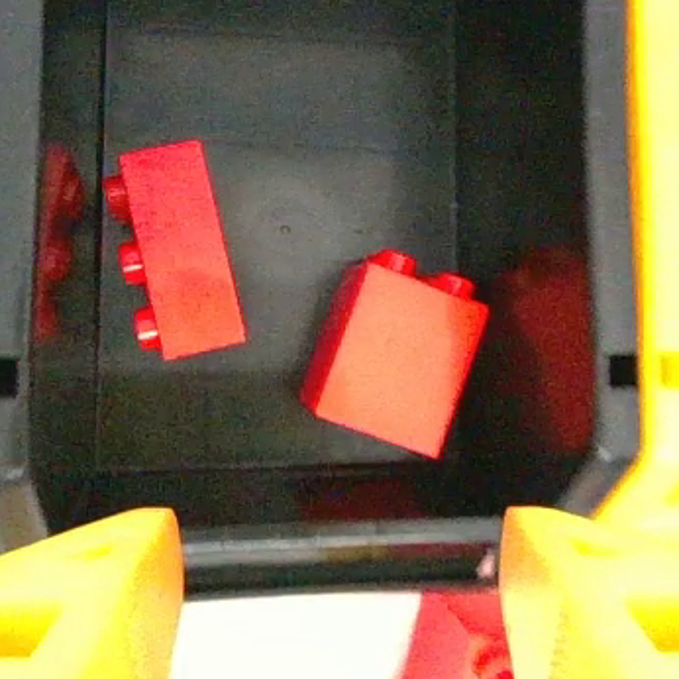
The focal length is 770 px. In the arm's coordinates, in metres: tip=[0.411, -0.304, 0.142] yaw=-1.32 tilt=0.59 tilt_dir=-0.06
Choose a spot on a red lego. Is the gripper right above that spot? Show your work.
Red lego: pixel (399, 340)
Spot straight below the gripper: (249, 436)
Gap right in the image ~ 0.031 m
Gap up in the image ~ 0.025 m
Image right, in the arm's axes = (cos(yaw), sin(yaw)) = (cos(-1.32), sin(-1.32)) = (0.248, -0.969)
Image up, in the arm's axes = (-sin(yaw), cos(yaw)) = (0.969, 0.248)
Move = gap right * image right + gap up * image up = 0.031 * (0.248, -0.969) + 0.025 * (0.969, 0.248) = (0.032, -0.024) m
New position = tip + move = (0.411, -0.304) + (0.032, -0.024) = (0.443, -0.328) m
Length of the move = sqrt(0.032**2 + (-0.024)**2) = 0.040 m
Lined up (within 0.02 m)? 0.040 >= 0.02, so no
